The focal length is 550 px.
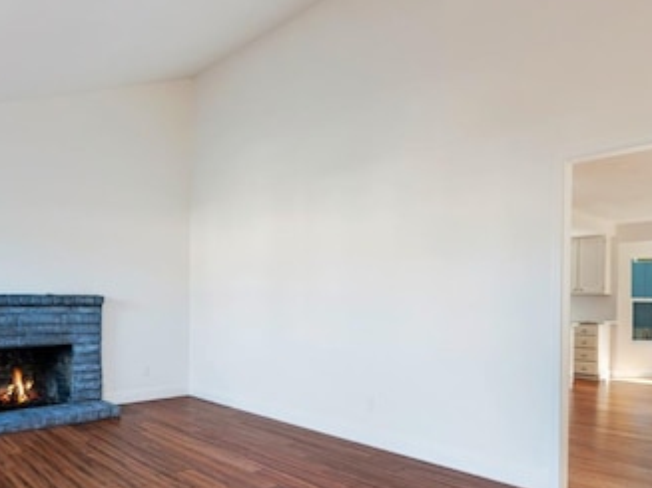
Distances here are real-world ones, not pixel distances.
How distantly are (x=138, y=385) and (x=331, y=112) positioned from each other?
356cm

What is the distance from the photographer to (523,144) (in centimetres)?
347

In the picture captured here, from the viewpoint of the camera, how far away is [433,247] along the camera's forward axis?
3900mm

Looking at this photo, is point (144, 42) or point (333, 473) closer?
point (333, 473)

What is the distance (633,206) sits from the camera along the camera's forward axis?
7.62m

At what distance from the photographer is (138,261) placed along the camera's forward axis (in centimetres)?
599

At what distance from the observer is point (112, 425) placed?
4.75 m

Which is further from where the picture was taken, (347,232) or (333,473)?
(347,232)

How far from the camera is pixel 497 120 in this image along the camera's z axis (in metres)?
3.61

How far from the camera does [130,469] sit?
3.52 m

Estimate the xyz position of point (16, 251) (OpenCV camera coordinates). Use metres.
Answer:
(-2.94, 0.10, 5.14)

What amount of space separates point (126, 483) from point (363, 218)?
2.57m

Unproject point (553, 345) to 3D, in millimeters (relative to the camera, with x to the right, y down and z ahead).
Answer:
(1322, 609, 3208)

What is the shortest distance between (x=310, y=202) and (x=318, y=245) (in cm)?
41

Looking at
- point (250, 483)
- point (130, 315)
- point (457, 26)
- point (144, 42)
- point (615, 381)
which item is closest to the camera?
point (250, 483)

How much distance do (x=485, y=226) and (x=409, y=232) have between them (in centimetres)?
62

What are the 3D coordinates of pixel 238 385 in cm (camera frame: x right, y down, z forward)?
(-92, 149, 555)

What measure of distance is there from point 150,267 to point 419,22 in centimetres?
374

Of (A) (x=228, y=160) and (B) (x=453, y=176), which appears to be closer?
(B) (x=453, y=176)

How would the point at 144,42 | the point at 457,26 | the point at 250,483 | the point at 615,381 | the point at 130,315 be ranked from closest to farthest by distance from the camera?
the point at 250,483, the point at 457,26, the point at 144,42, the point at 130,315, the point at 615,381

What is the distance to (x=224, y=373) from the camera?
576 centimetres

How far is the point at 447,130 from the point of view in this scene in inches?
153

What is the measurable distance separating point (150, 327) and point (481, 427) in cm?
393
